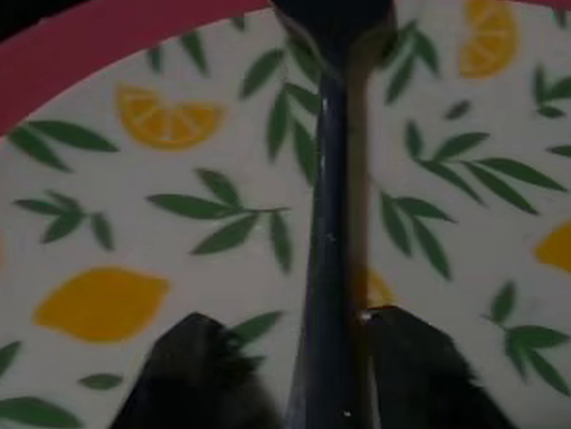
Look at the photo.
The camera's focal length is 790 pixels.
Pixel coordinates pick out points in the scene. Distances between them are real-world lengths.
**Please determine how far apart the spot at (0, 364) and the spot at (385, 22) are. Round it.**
Approximately 3 inches.

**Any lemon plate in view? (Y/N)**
Y.

